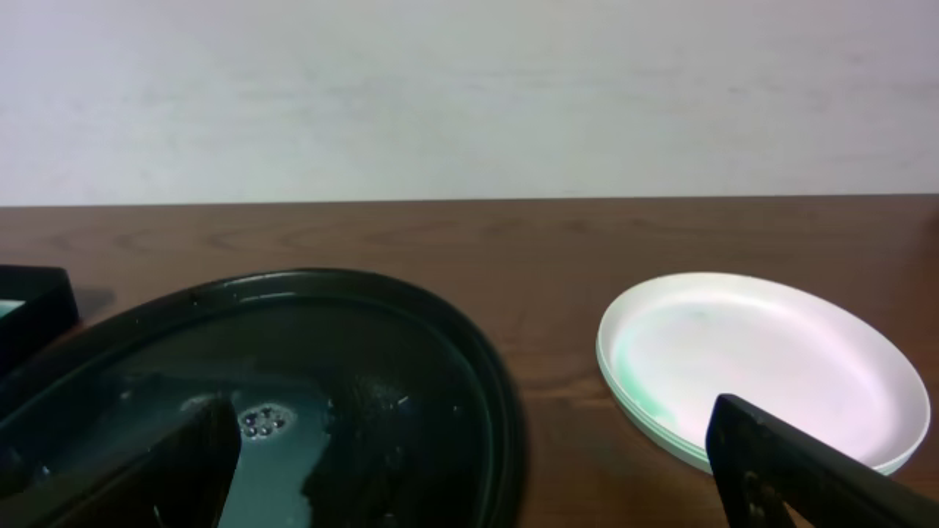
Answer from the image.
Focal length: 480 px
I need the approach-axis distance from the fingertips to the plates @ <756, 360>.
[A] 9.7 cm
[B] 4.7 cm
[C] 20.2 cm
[C] 20.2 cm
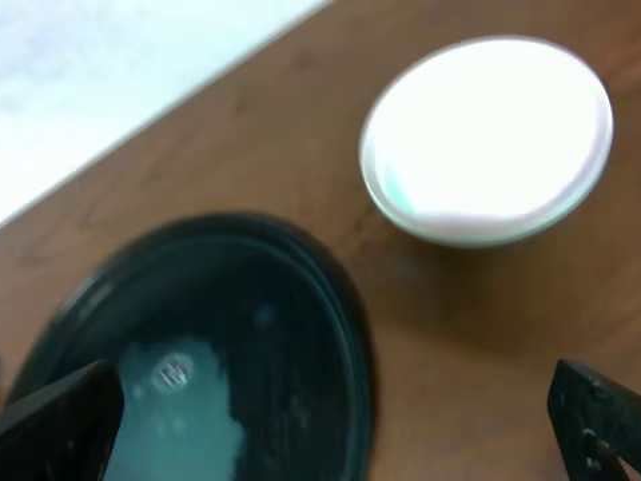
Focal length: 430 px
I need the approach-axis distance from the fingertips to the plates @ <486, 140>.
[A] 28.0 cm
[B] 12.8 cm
[A] 28.0 cm
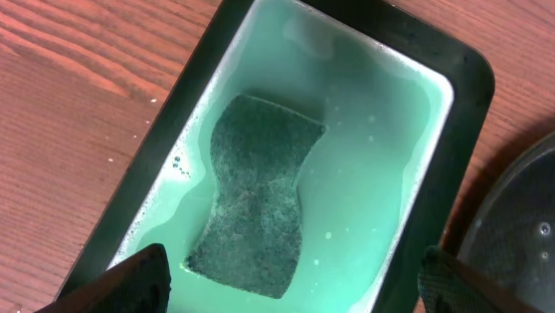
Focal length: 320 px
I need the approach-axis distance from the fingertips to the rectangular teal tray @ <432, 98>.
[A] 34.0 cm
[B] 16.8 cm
[B] 16.8 cm
